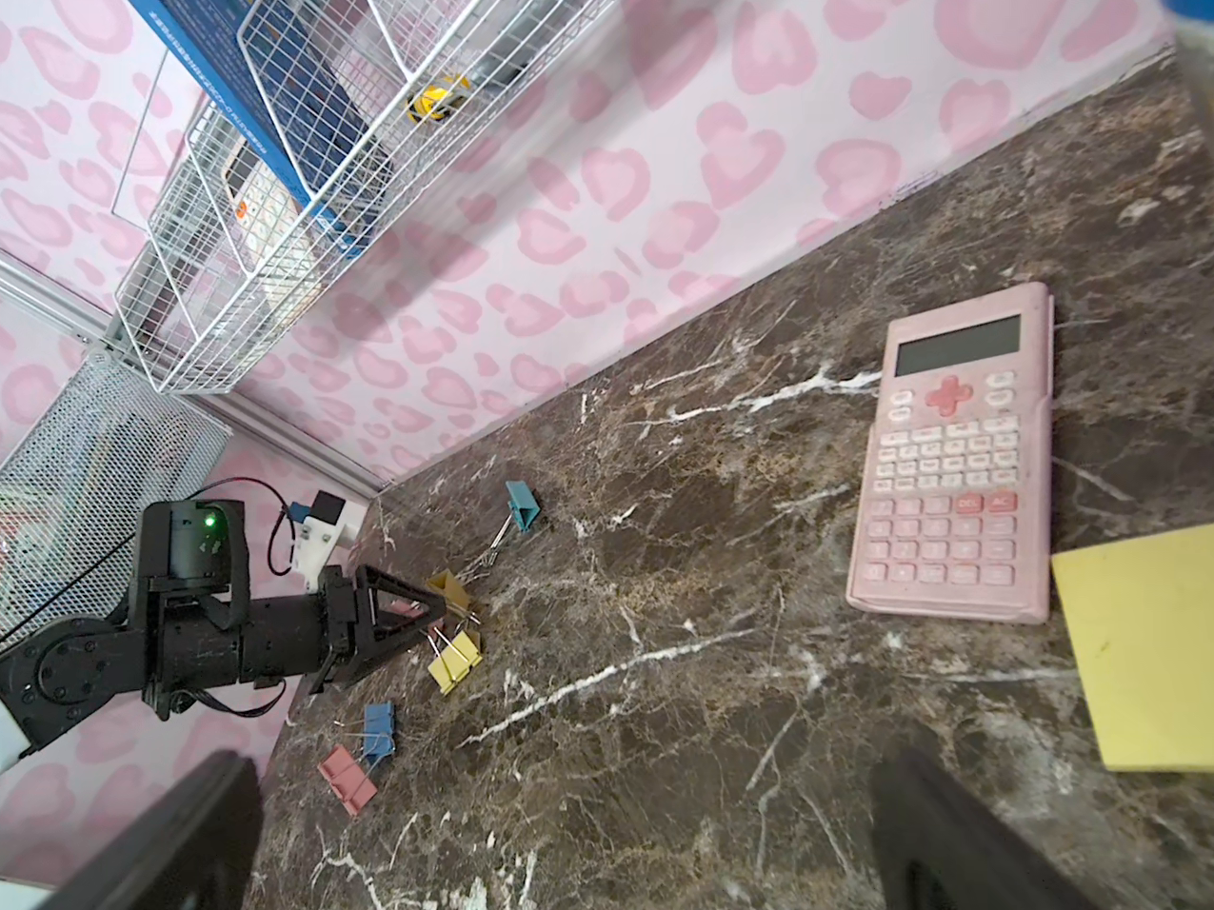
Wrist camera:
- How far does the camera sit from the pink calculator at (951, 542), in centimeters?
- Estimated at 29.0 cm.
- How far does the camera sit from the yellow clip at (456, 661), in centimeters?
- Estimated at 55.5 cm.
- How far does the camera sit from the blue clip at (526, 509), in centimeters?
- Estimated at 60.0 cm.
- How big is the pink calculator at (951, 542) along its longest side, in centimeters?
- Roughly 16.1 cm at its longest.
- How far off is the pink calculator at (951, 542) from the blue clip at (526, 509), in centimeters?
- Close to 37.3 cm.
